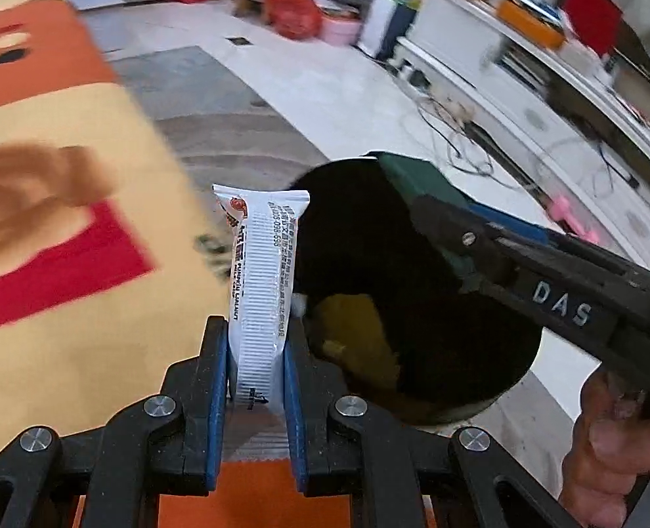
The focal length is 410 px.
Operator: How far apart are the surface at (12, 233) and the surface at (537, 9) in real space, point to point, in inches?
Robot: about 65.6in
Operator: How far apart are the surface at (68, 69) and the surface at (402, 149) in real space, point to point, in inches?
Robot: about 44.8in
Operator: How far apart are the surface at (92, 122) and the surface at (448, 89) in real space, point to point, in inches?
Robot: about 62.6in
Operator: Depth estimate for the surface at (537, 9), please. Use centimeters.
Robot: about 114.3cm
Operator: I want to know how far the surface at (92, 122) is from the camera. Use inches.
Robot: about 9.0in
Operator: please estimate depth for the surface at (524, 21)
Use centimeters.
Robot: about 113.9cm
